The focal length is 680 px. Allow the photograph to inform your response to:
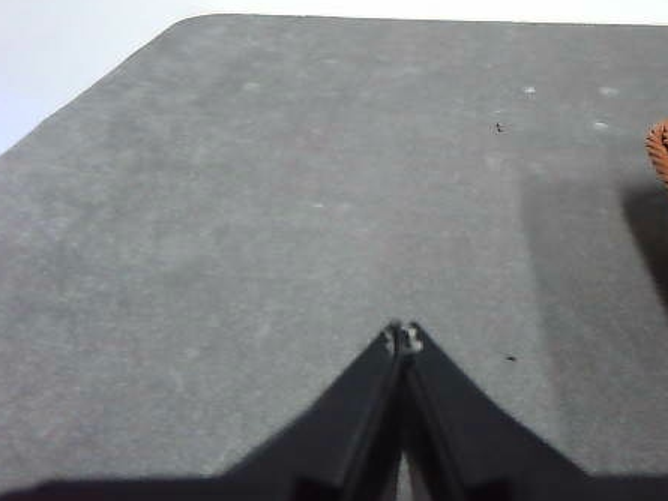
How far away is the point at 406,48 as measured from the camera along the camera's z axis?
653 millimetres

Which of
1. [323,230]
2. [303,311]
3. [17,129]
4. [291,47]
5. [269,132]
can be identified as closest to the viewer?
[303,311]

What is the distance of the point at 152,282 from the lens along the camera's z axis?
0.36 metres

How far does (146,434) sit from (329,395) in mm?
198

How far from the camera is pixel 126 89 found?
584 mm

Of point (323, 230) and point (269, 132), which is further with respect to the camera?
point (269, 132)

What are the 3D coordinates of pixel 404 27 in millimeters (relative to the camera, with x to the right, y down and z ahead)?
(74, -237, 709)

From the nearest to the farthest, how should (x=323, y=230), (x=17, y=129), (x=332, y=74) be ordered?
(x=323, y=230) < (x=332, y=74) < (x=17, y=129)

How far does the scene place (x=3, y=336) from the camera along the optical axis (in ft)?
1.09

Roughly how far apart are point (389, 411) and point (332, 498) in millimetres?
36

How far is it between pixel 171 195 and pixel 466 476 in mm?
377

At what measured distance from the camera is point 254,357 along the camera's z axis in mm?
311

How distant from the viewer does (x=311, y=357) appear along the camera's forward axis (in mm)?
308

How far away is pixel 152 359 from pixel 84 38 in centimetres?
58.8

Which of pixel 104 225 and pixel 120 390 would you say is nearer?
pixel 120 390

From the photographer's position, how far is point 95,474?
266mm

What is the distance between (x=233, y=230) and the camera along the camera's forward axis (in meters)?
0.40

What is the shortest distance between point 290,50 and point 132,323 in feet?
1.32

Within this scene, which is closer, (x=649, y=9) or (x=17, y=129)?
(x=649, y=9)

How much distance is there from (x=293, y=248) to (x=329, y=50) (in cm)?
34.0

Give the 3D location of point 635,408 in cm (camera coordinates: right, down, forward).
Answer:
(12.3, 6.5, 27.3)

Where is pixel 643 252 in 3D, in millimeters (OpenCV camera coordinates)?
(168, 2, 358)

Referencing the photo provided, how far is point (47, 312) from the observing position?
34.5cm
